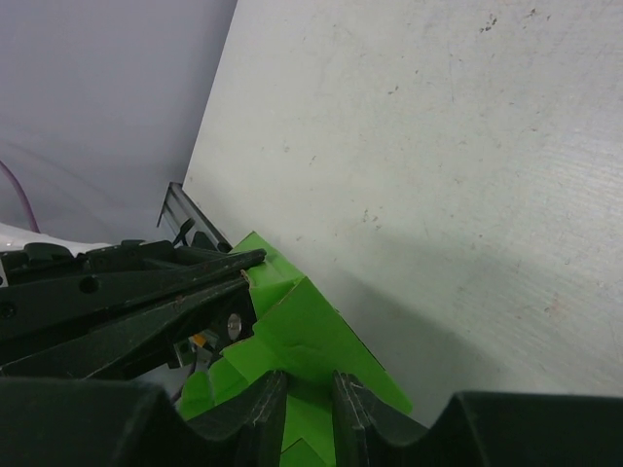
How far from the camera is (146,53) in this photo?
23.54 inches

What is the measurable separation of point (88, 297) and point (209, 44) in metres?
0.59

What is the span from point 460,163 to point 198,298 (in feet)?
0.58

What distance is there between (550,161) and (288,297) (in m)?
0.16

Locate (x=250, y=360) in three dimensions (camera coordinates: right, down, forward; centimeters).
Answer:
(-2.3, 5.1, 15.2)

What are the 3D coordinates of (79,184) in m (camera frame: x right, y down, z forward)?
(-0.380, -0.079, 0.627)

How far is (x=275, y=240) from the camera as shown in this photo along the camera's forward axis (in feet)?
1.31

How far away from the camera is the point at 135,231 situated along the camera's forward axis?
0.71 m

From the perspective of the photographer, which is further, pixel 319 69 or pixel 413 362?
pixel 319 69

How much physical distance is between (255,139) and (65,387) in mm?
449

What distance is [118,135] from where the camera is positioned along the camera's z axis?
62.6cm

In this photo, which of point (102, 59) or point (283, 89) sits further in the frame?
point (102, 59)

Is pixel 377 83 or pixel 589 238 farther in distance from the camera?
pixel 377 83

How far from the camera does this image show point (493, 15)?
0.781ft

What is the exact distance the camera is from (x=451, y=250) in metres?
0.24

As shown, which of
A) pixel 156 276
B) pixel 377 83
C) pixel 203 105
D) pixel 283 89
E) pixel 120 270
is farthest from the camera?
pixel 203 105

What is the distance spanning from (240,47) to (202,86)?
14.2 centimetres

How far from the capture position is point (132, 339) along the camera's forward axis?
0.566 feet

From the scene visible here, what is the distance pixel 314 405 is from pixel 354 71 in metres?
0.28

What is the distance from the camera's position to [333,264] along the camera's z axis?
32.4cm

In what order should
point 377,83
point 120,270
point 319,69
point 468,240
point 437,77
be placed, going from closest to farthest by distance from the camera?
point 120,270 → point 468,240 → point 437,77 → point 377,83 → point 319,69

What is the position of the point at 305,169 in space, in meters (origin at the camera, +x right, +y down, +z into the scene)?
(-0.004, -0.061, 0.376)

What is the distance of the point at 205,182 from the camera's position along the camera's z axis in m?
0.58
